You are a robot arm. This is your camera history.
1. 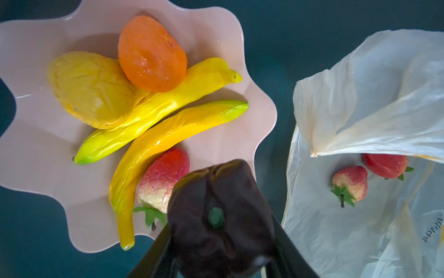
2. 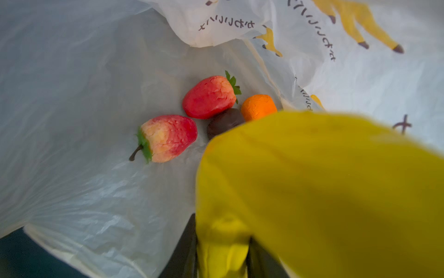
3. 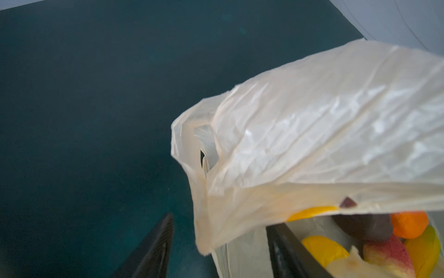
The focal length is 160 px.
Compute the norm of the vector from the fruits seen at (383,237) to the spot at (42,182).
Around 39.4 cm.

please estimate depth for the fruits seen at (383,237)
Approximately 18.5 cm.

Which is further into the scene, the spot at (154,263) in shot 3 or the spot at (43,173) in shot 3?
The spot at (43,173) in shot 3 is the farther one.

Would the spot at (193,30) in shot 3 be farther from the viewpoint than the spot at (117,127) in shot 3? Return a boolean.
True

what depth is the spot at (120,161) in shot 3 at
It's 19.0 cm away.

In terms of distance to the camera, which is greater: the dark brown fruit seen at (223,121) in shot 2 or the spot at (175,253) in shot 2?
I think the dark brown fruit seen at (223,121) in shot 2.

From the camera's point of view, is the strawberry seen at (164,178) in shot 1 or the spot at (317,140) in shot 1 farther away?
The strawberry seen at (164,178) in shot 1 lies farther out.

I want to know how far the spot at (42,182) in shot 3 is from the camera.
About 16.7 cm.

